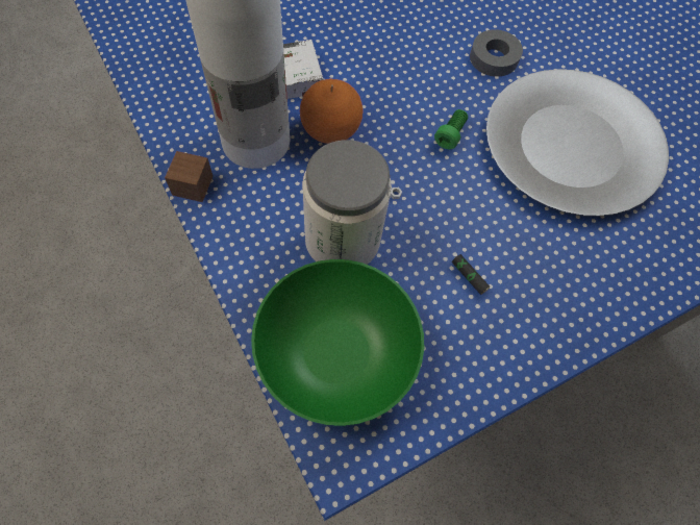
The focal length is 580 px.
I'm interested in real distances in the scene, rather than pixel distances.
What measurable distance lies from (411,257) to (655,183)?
312 millimetres

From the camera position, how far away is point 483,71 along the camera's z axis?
0.802 metres

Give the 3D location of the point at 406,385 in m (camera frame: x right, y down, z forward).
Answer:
(0.055, 0.120, 0.566)

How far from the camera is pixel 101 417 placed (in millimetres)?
1260

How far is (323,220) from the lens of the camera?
56.5 centimetres

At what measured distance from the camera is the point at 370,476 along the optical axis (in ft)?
1.888

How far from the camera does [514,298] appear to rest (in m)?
0.665

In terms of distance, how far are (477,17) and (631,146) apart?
0.944 ft

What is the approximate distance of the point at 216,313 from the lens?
137.7 cm

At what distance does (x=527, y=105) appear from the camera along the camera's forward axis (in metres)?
0.774

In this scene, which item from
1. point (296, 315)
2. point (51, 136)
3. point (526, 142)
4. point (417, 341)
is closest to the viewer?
point (417, 341)

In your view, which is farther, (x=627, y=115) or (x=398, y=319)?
(x=627, y=115)

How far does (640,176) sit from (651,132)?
2.74 inches

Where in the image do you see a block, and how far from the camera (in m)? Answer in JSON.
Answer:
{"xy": [189, 176], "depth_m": 0.667}

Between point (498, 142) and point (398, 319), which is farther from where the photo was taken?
point (498, 142)

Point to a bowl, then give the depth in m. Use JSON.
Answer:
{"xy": [338, 342], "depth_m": 0.628}

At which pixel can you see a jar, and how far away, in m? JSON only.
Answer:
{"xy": [345, 201], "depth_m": 0.545}

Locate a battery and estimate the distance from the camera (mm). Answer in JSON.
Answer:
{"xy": [471, 274], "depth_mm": 660}

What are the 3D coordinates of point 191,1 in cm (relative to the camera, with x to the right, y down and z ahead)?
(-14.4, -23.6, 51.6)

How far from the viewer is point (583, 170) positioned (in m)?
0.740

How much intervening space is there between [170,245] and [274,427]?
0.531 meters
